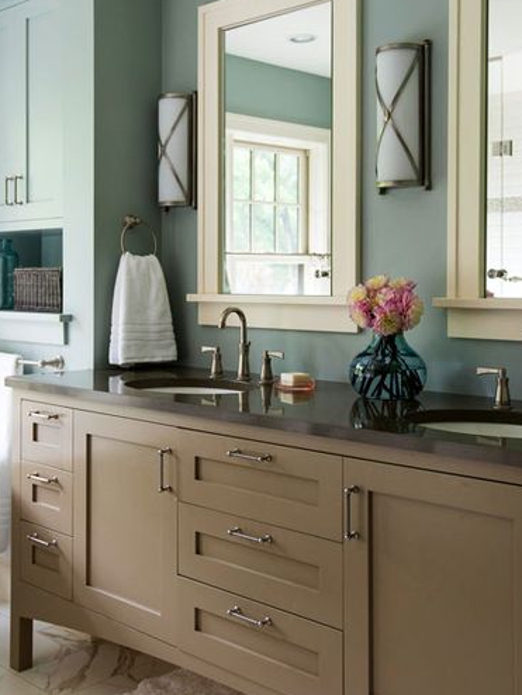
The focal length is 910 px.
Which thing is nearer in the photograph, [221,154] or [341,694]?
[341,694]

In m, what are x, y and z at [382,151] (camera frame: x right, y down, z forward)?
(0.32, -0.53, 2.45)

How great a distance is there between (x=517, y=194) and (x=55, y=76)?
1.72 meters

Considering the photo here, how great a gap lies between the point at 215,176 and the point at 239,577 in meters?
1.40

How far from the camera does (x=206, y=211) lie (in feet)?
9.87

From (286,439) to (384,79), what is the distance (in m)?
1.05

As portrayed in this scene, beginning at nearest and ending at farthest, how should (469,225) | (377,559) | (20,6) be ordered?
(377,559) → (469,225) → (20,6)

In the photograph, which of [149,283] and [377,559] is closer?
[377,559]

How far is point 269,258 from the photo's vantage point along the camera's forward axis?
2823mm

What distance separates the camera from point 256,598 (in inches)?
81.6

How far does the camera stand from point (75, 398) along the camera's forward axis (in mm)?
2543

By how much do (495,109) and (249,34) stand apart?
36.7 inches

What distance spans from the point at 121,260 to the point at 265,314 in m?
0.53

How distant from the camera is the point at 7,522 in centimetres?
320

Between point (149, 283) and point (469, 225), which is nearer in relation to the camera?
point (469, 225)

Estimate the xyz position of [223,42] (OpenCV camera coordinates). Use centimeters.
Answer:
(-12, -99, 296)

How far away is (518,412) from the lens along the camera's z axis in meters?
2.10

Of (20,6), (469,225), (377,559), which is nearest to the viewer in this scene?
(377,559)

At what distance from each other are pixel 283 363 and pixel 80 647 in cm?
113

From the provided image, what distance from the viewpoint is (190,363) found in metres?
3.13

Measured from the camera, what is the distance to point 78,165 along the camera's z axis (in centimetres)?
303

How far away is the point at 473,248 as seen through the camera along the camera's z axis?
2.34m

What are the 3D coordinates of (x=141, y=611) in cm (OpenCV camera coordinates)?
(-32, 70, 238)
